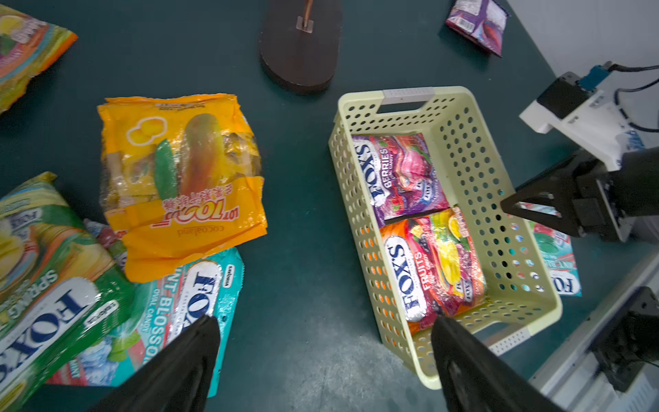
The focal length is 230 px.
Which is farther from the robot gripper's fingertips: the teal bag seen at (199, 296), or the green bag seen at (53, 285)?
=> The green bag.
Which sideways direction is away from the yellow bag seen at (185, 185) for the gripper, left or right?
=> Right.
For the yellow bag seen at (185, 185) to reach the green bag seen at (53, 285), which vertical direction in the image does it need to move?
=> Down.
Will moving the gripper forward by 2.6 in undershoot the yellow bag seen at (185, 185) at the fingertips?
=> Yes.
